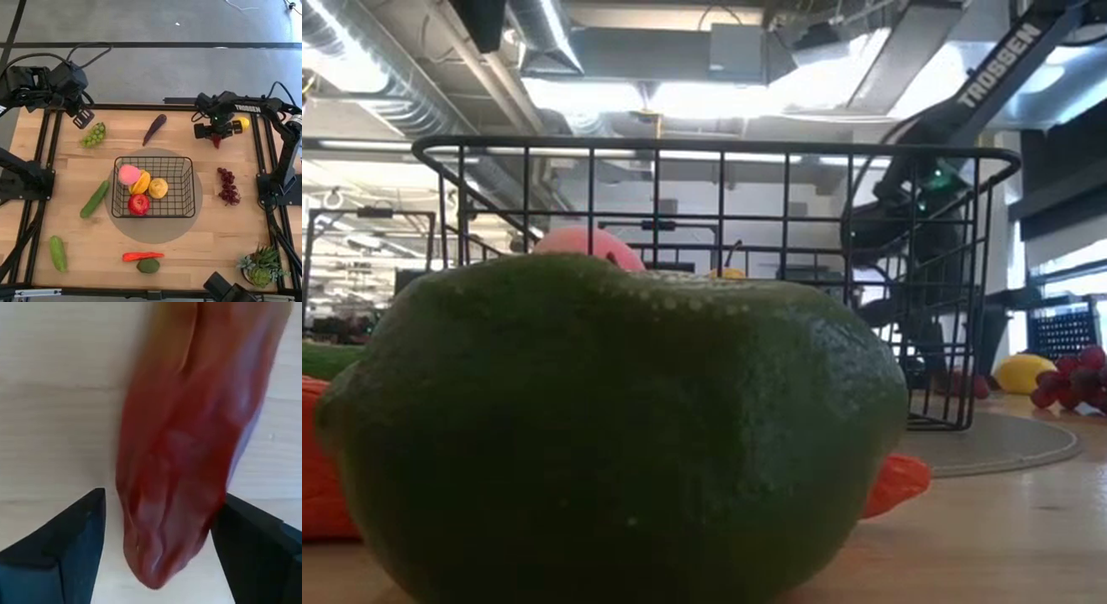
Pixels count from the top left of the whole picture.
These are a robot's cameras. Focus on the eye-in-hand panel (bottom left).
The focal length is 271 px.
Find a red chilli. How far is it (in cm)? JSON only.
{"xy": [189, 428], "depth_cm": 8.7}
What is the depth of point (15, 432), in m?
0.104
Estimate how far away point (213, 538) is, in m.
0.101
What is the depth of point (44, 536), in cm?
6.4
